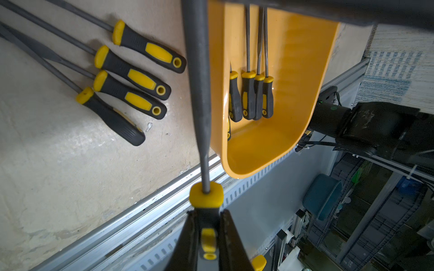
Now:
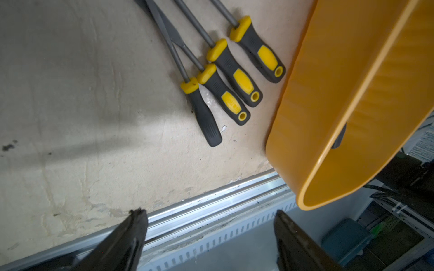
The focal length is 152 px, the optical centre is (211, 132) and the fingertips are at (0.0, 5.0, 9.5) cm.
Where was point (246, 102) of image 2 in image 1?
[156, 97]
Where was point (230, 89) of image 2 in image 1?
[135, 89]
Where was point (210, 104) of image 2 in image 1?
[123, 107]
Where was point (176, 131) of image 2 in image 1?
[97, 141]
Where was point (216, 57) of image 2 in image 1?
[101, 63]
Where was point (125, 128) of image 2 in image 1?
[35, 151]
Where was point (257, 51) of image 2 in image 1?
[144, 49]
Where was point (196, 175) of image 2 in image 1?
[139, 176]
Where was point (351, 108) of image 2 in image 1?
[226, 78]
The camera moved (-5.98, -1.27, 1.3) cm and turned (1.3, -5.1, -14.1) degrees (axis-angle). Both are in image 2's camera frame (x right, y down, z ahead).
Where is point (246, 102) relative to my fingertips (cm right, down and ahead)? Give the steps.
Same point in image 1: (156, 97)
Lens distortion: small
Corrected for the turn = (156, 97) rotated by (-1.3, 5.1, 14.1) degrees = (180, 91)
Disparity in x = 180 − 246 = -66 px
Pixels from centre = 180 − 211 = -31 px
Depth = (focal length × move right − pixels from centre × move ahead) / disparity = (152 × (-5.98) − (-31) × 1.3) / (-66) = (-908.96 − (-40.3)) / (-66) = -868.66 / (-66) = 13.2 cm
Right of the camera ≈ 3.0 cm
Down from the camera ≈ -2.4 cm
From the fingertips = (right, down, depth) − fingertips = (3.0, -2.4, 13.2) − (0.0, 5.0, 9.5) = (3.0, -7.4, 3.7) cm
Would the fingertips close on that exact spot? no
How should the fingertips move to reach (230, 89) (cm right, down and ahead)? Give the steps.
Same point in image 1: (135, 89)
Lens distortion: small
Corrected for the turn = (135, 89) rotated by (-1.3, 5.1, 14.1) degrees = (163, 79)
Disparity in x = 163 − 230 = -67 px
Pixels from centre = 163 − 211 = -48 px
Depth = (focal length × move right − pixels from centre × move ahead) / disparity = (152 × (-5.98) − (-48) × 1.3) / (-67) = (-908.96 − (-62.4)) / (-67) = -846.56 / (-67) = 12.6 cm
Right of the camera ≈ 1.6 cm
Down from the camera ≈ -3.3 cm
From the fingertips = (right, down, depth) − fingertips = (1.6, -3.3, 12.6) − (0.0, 5.0, 9.5) = (1.6, -8.3, 3.1) cm
Would the fingertips close on that exact spot? no
